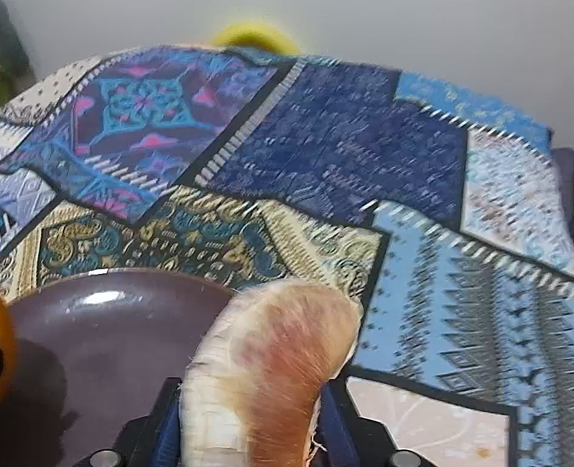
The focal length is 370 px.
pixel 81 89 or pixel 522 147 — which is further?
pixel 81 89

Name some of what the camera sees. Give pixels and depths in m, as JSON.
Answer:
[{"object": "stuffed toy", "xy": [2, 28], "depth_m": 0.938}, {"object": "peeled pomelo segment", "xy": [263, 419], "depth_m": 0.091}]

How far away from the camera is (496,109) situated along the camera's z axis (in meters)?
0.360

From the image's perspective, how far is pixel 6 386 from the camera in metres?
0.109

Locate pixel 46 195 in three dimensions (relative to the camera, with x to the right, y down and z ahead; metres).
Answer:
(-0.186, -0.037, 0.250)

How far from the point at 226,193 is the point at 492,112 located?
0.304m

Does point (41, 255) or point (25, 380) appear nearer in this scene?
point (25, 380)

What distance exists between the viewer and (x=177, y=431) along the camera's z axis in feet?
0.287

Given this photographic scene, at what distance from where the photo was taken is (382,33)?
101.0cm

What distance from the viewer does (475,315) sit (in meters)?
0.216

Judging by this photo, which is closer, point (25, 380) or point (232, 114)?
point (25, 380)

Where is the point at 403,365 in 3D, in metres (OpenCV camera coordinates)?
(0.063, 0.066, 0.181)

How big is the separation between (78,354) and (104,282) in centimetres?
4.6

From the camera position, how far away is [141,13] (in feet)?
3.386

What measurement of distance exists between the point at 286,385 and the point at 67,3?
1474 millimetres

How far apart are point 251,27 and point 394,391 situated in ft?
3.811

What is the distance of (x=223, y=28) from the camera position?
106.3 centimetres

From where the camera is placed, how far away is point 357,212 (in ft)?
0.864
